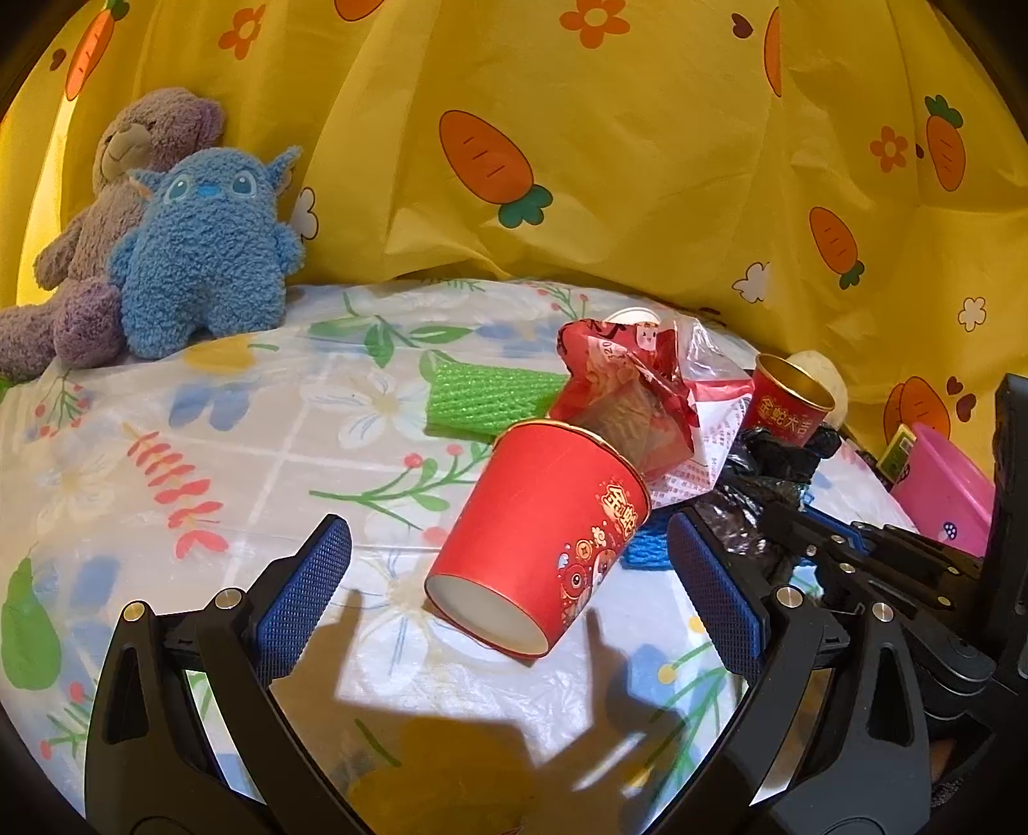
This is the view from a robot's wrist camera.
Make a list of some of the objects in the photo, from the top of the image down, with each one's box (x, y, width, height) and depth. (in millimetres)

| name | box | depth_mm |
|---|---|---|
| red plastic snack wrapper | [549, 316, 204, 191] | 180 |
| red paper cup | [742, 354, 93, 92] | 208 |
| green foam net | [427, 362, 141, 75] | 232 |
| red paper cup | [425, 420, 225, 238] | 138 |

